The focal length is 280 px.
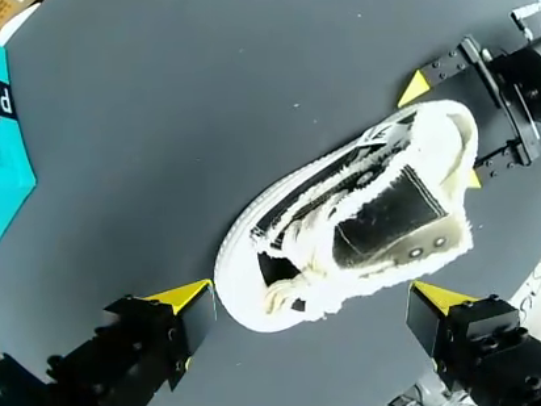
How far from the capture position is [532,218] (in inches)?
9.97

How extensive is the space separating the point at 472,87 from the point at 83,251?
454 mm

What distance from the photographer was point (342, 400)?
26.1 centimetres

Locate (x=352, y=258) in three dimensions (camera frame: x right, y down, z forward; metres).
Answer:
(0.049, 0.034, 0.162)

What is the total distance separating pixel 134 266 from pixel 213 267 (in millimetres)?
78

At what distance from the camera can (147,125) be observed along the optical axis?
225 millimetres

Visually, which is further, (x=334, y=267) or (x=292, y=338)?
(x=292, y=338)

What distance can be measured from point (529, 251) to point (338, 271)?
338 mm

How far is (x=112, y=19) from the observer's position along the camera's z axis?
8.32 inches

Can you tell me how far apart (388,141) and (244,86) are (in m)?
0.130

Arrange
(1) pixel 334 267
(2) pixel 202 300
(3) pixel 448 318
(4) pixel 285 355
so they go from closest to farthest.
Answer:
(3) pixel 448 318
(2) pixel 202 300
(1) pixel 334 267
(4) pixel 285 355

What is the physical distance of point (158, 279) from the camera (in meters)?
0.238

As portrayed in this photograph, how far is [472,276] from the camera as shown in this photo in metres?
0.254

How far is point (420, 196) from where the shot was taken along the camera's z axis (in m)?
0.144

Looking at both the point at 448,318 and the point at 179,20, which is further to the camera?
the point at 179,20

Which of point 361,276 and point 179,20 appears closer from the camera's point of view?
point 361,276

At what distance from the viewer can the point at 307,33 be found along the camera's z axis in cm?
22.2

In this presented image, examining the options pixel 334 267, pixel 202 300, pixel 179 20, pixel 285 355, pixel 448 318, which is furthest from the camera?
pixel 285 355

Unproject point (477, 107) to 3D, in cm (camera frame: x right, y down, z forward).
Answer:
(23.0, -10.8, 23.5)

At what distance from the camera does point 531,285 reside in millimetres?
1142

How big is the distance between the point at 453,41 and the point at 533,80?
0.141 meters

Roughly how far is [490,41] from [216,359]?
501mm

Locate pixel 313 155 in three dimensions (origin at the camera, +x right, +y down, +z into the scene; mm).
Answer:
(36, -40, 233)
